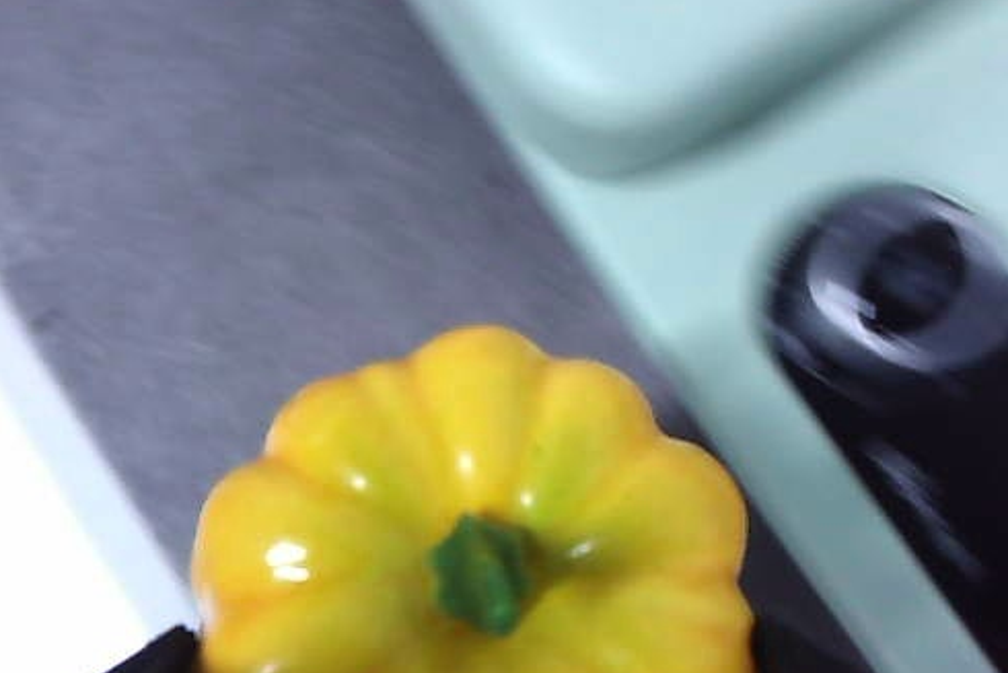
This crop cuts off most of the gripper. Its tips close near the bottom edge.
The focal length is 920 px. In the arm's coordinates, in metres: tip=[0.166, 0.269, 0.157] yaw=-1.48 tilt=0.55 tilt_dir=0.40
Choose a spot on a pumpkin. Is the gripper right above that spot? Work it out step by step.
Pumpkin: at (476, 610)
Spot straight below the gripper: (478, 654)
Offset right in the image: about 0.004 m
Offset up in the image: about 0.007 m
Image right, in the arm's axes = (cos(yaw), sin(yaw)) = (cos(-1.48), sin(-1.48)) = (0.091, -0.996)
Image up, in the arm's axes = (-sin(yaw), cos(yaw)) = (0.996, 0.091)
Move = offset right * image right + offset up * image up = 0.004 * (0.091, -0.996) + 0.007 * (0.996, 0.091) = (0.007, -0.003) m
Target = tip + move = (0.166, 0.269) + (0.007, -0.003) = (0.173, 0.266) m
Length of the move = sqrt(0.007^2 + (-0.003)^2) = 0.008 m
Lined up (within 0.02 m)? 0.008 < 0.02, so yes
